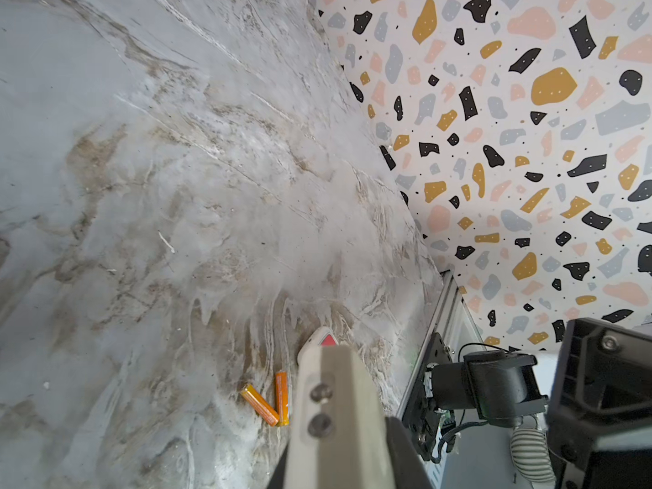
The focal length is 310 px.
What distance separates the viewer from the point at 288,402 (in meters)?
0.280

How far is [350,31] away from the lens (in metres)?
0.651

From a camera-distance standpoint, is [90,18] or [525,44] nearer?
[90,18]

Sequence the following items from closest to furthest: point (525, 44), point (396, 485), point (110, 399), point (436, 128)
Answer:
point (396, 485)
point (110, 399)
point (525, 44)
point (436, 128)

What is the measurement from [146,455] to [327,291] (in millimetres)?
224

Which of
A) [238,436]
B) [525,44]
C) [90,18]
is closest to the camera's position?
[238,436]

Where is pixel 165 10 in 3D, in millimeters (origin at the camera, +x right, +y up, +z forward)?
(-159, 218, 334)

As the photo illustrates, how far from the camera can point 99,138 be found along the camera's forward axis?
0.801 ft

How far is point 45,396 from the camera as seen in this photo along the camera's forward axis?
176 millimetres

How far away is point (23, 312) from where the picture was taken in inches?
7.16

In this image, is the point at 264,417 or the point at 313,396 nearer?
the point at 313,396

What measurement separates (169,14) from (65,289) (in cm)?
27.9

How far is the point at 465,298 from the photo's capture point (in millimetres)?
735

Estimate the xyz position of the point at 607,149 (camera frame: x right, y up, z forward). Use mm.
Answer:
(498, 156, 524)

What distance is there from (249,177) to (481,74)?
1.622 feet

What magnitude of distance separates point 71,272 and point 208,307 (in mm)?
91

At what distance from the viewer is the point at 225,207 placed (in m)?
0.306

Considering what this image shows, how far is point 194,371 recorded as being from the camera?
235 mm

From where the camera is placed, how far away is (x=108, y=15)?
0.286 meters

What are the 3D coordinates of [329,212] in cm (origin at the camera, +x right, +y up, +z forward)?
(0.6, 4.0, 43.0)

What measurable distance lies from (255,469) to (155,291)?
5.99 inches

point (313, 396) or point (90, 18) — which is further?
point (90, 18)

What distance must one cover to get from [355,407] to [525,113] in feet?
2.191
